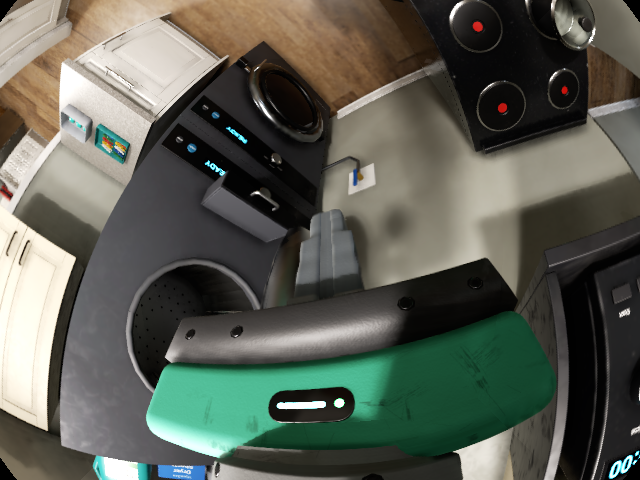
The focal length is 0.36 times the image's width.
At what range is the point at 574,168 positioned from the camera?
1.311ft

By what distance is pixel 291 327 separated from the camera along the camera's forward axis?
6.2cm

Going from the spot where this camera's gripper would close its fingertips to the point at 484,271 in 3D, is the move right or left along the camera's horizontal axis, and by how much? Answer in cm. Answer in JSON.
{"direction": "right", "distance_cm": 4.1}

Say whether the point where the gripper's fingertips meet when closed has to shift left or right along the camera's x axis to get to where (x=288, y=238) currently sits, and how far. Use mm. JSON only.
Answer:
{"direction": "left", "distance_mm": 53}

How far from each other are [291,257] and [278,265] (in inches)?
0.77

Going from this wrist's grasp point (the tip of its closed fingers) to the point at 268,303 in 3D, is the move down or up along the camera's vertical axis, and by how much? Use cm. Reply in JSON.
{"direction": "down", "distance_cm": 8.0}

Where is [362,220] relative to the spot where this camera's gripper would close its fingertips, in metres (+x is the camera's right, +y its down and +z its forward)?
(0.166, -0.069, 0.780)

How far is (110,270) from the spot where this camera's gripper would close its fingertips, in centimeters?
53.2

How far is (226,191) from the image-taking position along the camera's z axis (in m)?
0.549

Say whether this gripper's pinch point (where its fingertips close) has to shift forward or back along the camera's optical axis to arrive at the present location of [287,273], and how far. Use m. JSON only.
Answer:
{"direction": "forward", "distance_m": 0.115}

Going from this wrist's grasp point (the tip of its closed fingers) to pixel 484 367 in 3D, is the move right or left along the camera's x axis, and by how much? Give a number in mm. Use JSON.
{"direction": "right", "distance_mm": 27}

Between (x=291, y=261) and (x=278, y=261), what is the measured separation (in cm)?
1.8

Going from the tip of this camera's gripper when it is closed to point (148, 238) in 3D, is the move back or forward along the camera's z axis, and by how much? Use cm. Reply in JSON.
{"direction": "forward", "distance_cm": 31.4}

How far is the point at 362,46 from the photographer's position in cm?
106.7

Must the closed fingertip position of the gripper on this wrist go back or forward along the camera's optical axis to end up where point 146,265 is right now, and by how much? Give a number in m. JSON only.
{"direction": "forward", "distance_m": 0.296}

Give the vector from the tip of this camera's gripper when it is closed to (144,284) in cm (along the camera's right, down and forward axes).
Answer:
(-41.6, 11.4, 27.8)

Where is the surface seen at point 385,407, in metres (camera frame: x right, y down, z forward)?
(0.013, 0.033, 0.036)

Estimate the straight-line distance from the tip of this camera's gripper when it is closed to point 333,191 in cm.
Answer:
102.0

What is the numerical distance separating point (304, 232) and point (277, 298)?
156 mm

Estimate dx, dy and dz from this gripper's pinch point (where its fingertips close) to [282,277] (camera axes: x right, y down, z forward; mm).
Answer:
(-50, 53, 111)
